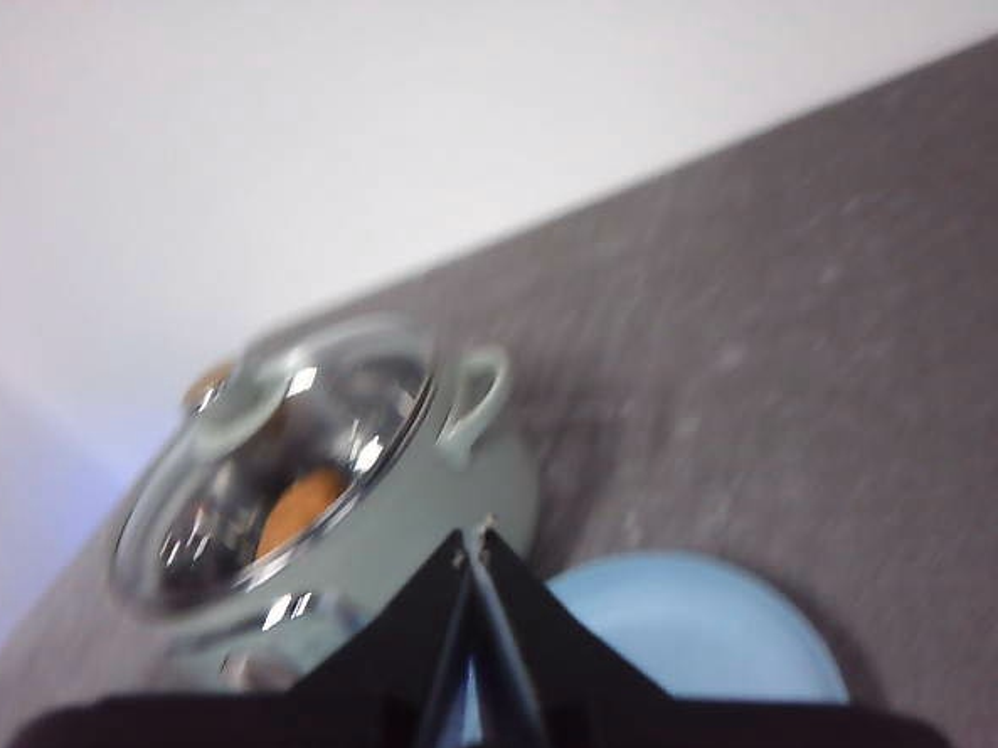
Before grasping the light-blue plate at (707, 630), should you move the gripper right?
a: Yes
b: No
Answer:
a
How far forward must the end effector still travel before its fingertips draw even with the light-blue plate at (707, 630)?
a: 11.9 centimetres
b: 28.6 centimetres
c: 7.7 centimetres
d: 18.4 centimetres
Answer:
d
Is the handle at (468, 420) beyond where the jaws end up after a 59 centimetres advance along their pointing direction?
a: Yes
b: No
Answer:
b
To aim straight at the light-blue plate at (707, 630), how far up or down in the gripper frame should the gripper travel?
a: down: 16.1 centimetres
b: up: 16.1 centimetres
Answer:
a
